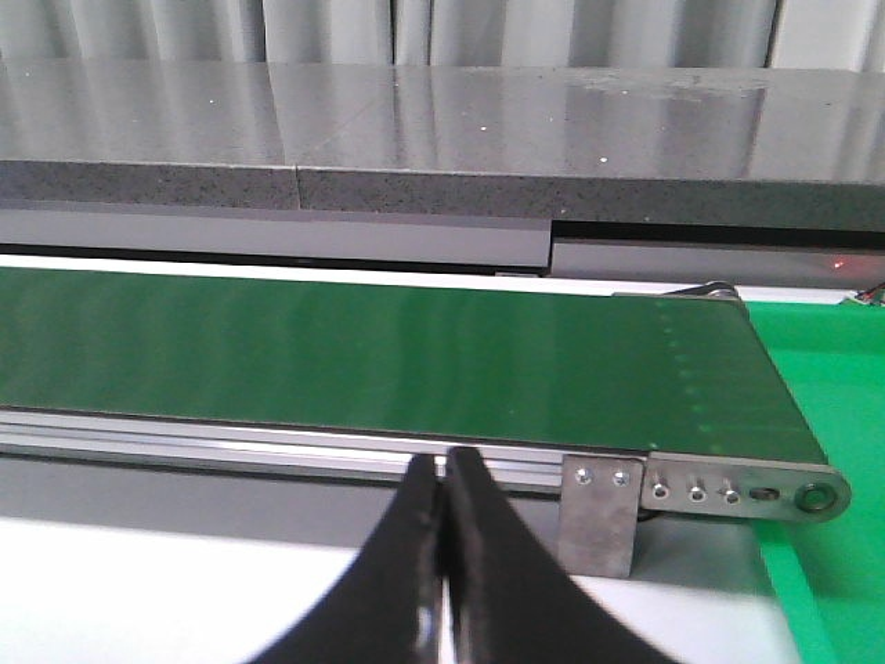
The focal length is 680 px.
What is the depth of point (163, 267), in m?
0.65
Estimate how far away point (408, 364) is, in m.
0.36
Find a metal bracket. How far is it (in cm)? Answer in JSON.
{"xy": [600, 484], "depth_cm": 29.7}
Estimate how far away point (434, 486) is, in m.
0.10
